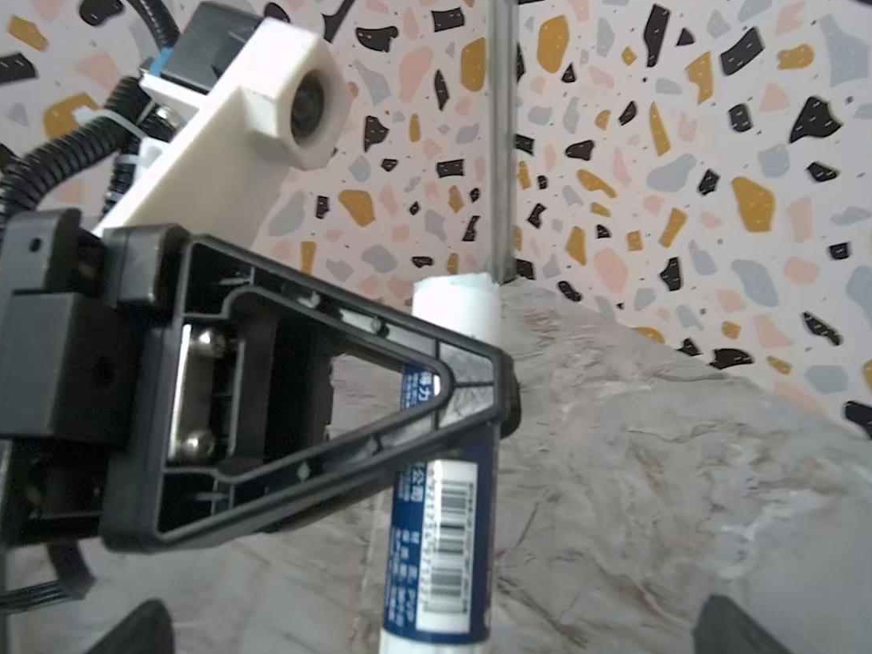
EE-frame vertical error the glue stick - Down 0.7 inches
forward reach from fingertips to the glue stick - 0.4 inches
